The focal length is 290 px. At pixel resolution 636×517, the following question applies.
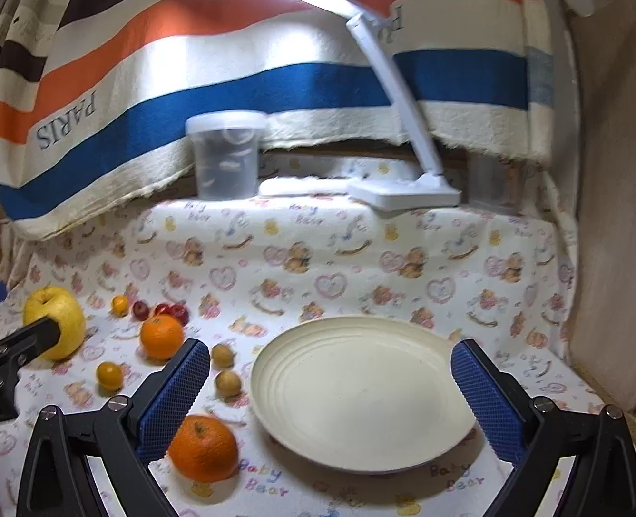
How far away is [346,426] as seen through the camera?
19.7 cm

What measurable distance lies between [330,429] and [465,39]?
0.39m

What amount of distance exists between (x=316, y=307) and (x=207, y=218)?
0.17m

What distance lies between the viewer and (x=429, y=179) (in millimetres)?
347

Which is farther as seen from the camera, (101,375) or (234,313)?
(234,313)

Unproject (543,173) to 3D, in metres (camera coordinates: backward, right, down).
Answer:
(-0.301, 0.309, -0.117)

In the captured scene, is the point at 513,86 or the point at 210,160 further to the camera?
the point at 210,160

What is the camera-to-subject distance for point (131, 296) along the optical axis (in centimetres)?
36.2

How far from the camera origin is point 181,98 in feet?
1.01

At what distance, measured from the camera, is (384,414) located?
0.21 metres

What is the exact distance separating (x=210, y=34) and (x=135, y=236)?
303 millimetres

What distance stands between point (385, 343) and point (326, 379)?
0.08m

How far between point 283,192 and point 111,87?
283 mm

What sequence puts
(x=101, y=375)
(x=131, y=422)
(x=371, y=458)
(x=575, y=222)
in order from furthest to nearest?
(x=575, y=222) → (x=101, y=375) → (x=371, y=458) → (x=131, y=422)

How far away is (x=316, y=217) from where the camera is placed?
0.32m

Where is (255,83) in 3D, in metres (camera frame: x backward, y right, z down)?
(-0.345, -0.089, -0.241)

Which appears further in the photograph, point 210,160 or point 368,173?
point 368,173

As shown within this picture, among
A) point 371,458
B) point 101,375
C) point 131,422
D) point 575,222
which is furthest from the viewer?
point 575,222

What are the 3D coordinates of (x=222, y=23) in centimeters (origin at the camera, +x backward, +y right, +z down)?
(-30.0, -14.2, -33.4)

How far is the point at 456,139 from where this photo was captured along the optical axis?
28.1 centimetres

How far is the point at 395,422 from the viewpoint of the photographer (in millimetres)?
198

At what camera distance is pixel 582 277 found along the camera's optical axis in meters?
0.26

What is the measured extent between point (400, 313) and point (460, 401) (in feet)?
0.49
